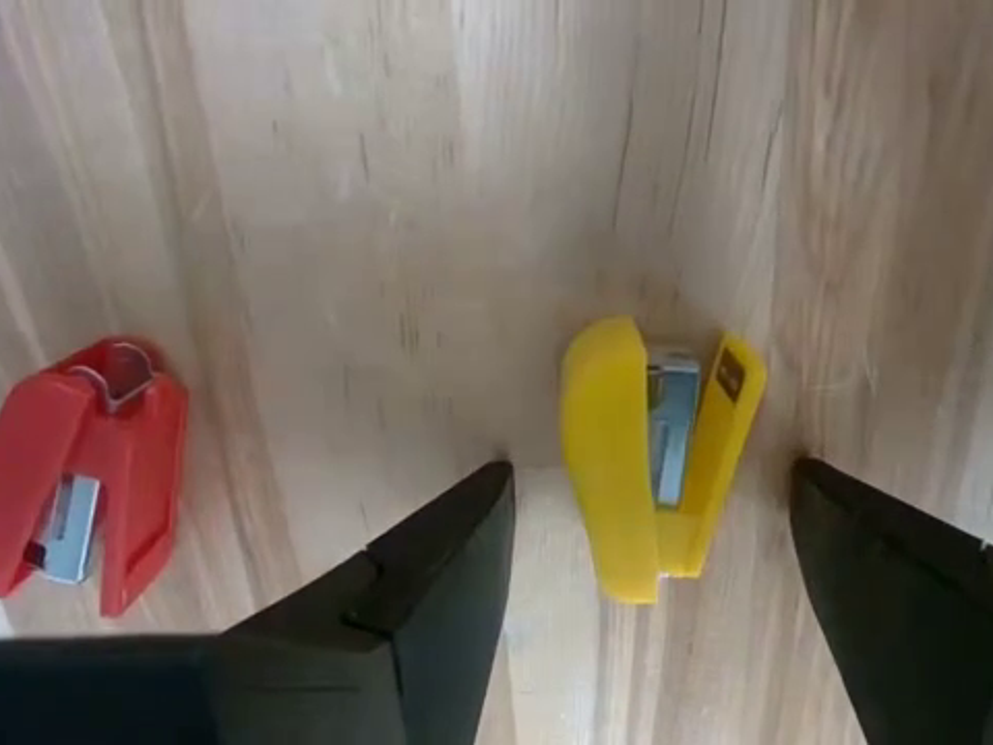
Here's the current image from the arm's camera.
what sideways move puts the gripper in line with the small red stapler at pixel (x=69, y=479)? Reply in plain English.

I need to move sideways to line up with the small red stapler at pixel (x=69, y=479), and the move is 0.086 meters left.

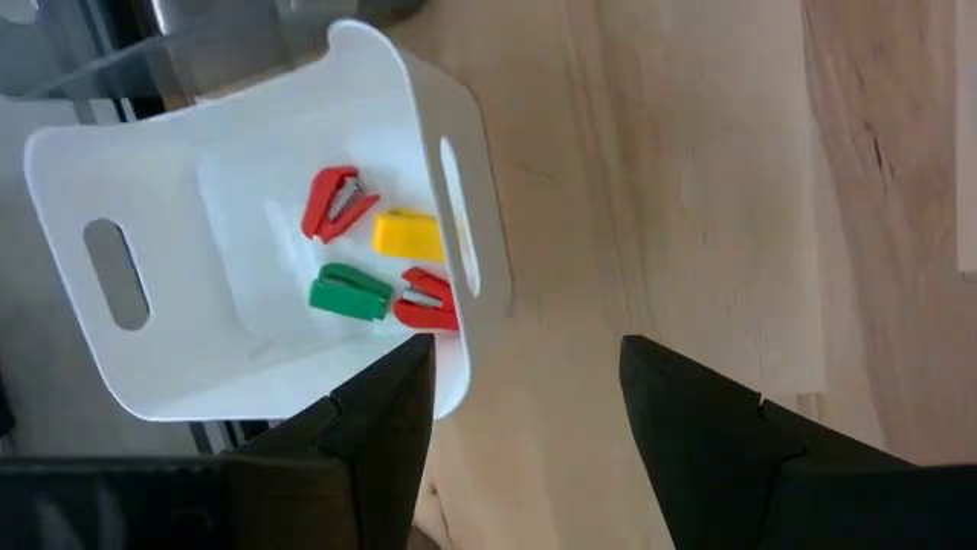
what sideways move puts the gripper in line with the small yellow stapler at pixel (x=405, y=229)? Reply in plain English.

I need to move sideways to line up with the small yellow stapler at pixel (x=405, y=229), and the move is 0.050 meters left.

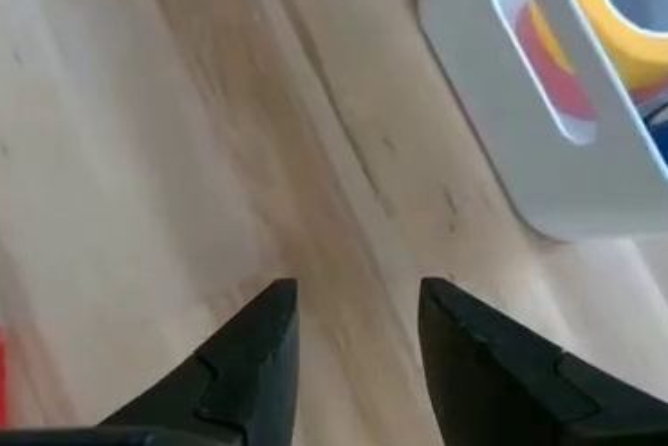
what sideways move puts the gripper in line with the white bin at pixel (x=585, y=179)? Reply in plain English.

I need to move sideways to line up with the white bin at pixel (x=585, y=179), and the move is 0.073 meters right.

